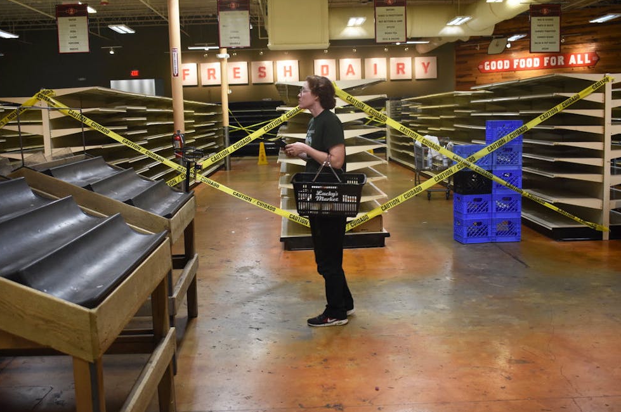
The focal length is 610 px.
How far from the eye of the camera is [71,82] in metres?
21.8

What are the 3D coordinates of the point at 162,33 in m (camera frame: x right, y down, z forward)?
(-5.29, -6.16, 21.88)

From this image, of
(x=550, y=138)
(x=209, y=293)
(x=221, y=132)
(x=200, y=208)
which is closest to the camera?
(x=209, y=293)

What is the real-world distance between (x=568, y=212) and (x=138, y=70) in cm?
1817

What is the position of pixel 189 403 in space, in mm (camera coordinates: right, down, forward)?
(-592, 965, 3002)

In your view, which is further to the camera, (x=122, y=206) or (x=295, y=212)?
(x=295, y=212)

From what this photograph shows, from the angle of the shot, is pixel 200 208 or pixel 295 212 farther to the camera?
pixel 200 208

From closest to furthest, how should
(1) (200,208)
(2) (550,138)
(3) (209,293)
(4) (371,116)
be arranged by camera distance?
(3) (209,293), (4) (371,116), (2) (550,138), (1) (200,208)

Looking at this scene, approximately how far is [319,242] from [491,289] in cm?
172

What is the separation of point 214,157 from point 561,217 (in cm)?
395

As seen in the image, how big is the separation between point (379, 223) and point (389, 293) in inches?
71.5

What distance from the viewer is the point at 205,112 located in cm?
1771

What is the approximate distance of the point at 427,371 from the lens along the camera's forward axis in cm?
332

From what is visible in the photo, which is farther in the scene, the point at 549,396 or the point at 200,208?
the point at 200,208

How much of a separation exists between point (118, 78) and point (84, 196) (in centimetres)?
2028

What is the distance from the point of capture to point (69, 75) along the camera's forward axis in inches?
858

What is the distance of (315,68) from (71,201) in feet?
64.2

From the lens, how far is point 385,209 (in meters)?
6.17

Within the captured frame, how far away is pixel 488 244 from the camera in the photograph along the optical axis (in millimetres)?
6494

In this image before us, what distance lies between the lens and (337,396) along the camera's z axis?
3.06 meters

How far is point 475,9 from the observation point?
14704 mm

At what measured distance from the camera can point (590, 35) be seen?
18.0 m

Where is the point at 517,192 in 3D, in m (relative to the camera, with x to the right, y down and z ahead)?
(2.18, -0.14, 6.47)
